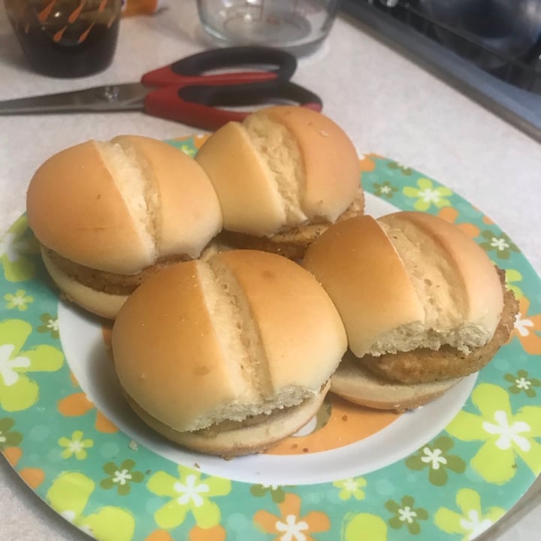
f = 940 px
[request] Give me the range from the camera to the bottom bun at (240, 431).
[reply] ~0.32 metres
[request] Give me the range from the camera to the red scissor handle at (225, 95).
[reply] ~0.48 metres
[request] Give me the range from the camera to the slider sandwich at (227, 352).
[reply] ~0.30 metres
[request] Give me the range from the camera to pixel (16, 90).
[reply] ~0.50 metres
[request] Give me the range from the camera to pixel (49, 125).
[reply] ~0.48 metres
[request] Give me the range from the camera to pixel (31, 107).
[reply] ~0.47 metres
